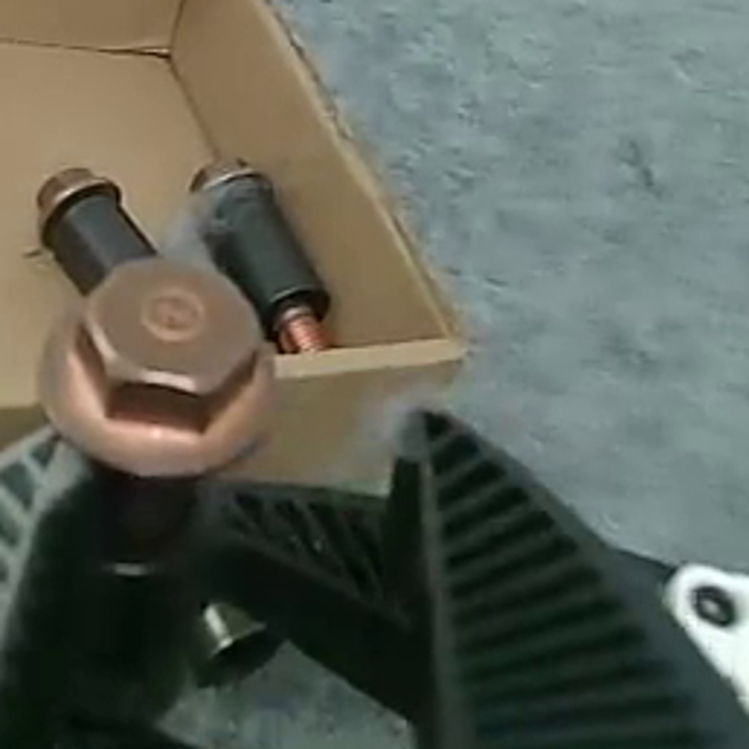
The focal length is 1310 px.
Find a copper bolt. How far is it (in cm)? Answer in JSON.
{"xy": [158, 364], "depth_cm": 11.4}
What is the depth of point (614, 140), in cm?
42.9
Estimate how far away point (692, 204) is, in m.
0.415
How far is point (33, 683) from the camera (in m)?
0.100
